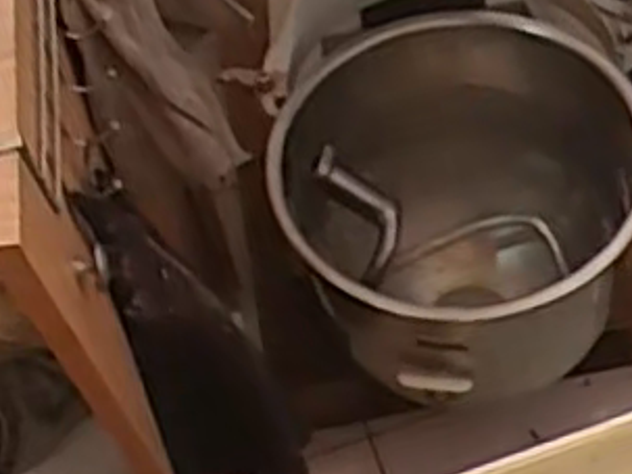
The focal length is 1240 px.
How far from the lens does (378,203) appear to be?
1.164m

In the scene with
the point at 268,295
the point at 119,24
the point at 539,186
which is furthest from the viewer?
the point at 268,295

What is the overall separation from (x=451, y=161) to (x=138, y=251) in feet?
1.735

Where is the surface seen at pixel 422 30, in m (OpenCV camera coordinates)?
(0.100, -0.193, 1.171)

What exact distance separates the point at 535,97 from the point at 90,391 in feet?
1.970

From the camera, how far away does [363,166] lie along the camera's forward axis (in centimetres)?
126.7

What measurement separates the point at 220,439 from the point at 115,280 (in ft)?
0.749

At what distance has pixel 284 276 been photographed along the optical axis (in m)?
1.381

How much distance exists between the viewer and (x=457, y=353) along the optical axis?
104.4 cm

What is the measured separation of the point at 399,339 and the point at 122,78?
352mm

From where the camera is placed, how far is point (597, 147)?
4.007 feet

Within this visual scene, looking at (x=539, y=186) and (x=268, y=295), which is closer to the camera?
(x=539, y=186)

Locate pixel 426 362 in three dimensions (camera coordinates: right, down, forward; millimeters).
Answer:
(94, 107, 1053)

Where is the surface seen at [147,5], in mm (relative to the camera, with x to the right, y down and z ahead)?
(-109, -150, 832)

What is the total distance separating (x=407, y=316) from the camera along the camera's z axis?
1015 millimetres

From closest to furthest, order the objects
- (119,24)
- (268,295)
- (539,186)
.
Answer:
1. (119,24)
2. (539,186)
3. (268,295)

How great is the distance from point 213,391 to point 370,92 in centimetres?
39.2

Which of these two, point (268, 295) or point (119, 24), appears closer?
point (119, 24)

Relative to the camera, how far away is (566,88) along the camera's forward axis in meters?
1.191

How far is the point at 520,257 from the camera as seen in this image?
128.5 centimetres

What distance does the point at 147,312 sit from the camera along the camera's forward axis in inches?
33.12

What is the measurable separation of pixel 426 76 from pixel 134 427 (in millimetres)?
541
